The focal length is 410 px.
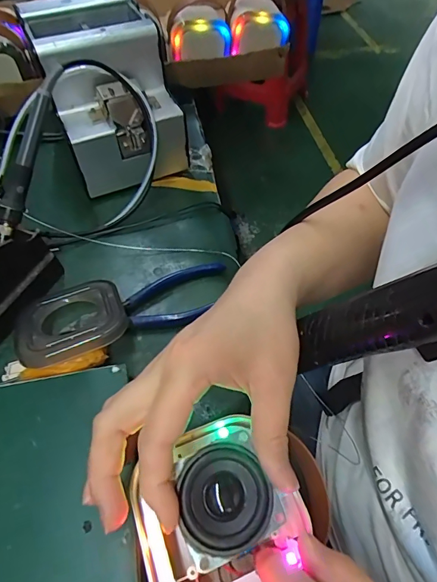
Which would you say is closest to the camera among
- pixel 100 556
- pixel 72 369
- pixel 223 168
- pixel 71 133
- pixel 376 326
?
pixel 376 326

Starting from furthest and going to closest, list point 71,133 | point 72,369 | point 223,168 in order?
point 223,168
point 71,133
point 72,369

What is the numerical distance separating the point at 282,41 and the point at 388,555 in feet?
2.115

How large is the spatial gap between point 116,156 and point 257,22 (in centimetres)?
32.8

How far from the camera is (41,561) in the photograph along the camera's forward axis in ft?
0.827

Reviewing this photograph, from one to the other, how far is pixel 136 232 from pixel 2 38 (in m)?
0.311

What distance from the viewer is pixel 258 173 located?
62.86 inches

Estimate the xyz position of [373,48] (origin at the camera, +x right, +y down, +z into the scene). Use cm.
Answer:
(89.8, -140.6, 227.6)

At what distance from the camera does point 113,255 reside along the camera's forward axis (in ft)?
1.381

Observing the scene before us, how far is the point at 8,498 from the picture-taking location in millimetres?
276

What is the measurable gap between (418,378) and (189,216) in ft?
0.966

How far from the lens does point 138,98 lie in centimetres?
40.9

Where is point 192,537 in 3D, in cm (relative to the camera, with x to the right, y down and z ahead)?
(-1.3, 12.2, 21.1)

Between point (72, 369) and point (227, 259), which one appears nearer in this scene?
point (72, 369)

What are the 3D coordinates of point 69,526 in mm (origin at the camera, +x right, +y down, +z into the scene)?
(-91, 144, 264)

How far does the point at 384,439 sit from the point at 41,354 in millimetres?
250

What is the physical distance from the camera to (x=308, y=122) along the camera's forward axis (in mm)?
1730

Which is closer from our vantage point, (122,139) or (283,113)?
(122,139)

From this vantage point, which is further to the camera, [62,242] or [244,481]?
[62,242]

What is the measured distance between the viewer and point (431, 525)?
0.745 feet

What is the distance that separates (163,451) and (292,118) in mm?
1776

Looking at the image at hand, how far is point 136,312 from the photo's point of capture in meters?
0.379

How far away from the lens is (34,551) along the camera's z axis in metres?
0.256
